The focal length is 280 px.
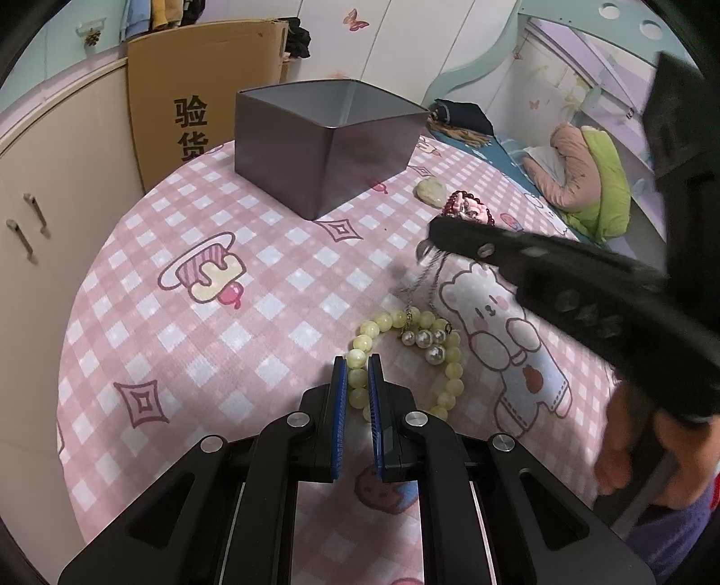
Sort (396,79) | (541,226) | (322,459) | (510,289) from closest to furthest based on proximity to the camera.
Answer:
(322,459), (510,289), (541,226), (396,79)

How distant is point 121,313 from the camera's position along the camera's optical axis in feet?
0.36

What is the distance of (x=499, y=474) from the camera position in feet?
0.17

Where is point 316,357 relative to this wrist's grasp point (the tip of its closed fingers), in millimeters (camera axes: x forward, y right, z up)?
(1, -19, 7)

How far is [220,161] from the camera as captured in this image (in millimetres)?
200

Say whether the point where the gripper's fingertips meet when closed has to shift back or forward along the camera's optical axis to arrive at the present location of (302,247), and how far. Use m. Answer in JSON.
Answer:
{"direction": "forward", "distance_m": 0.036}

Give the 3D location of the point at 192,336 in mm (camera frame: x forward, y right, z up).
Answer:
(119, -80, -18)

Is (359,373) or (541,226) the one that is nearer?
(359,373)

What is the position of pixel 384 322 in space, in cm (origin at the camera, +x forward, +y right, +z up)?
(14.6, 1.5, -1.2)

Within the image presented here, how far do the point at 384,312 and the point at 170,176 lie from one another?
7.98 inches

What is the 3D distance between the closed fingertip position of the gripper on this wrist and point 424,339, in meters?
0.04

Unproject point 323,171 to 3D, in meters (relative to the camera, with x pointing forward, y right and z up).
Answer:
(0.151, -0.019, 0.076)

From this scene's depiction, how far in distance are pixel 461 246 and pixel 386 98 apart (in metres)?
0.20

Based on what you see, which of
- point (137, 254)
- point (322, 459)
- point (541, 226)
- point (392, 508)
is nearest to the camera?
point (322, 459)

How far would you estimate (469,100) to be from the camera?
1.23m

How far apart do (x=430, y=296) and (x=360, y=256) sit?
2.01 inches

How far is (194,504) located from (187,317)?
103 millimetres

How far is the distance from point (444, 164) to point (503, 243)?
0.25m

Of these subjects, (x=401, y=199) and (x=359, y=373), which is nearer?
(x=359, y=373)

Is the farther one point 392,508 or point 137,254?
point 137,254

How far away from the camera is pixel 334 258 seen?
0.17m

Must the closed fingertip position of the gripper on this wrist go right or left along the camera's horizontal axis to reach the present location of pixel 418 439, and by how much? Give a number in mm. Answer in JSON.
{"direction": "right", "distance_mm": 18}

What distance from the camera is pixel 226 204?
0.17 m

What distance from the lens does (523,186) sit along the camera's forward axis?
114.4cm

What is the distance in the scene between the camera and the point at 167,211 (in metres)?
0.16

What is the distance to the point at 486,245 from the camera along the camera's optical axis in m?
0.11

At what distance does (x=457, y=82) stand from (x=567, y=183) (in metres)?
0.82
